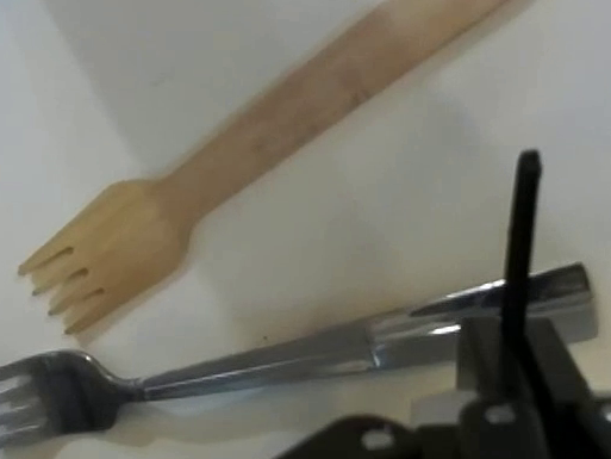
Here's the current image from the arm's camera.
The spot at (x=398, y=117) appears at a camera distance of two hundred four millimetres.
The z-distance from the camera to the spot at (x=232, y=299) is two hundred twenty-seven millimetres.
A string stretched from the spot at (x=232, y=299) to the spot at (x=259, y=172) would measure thirty-five millimetres.
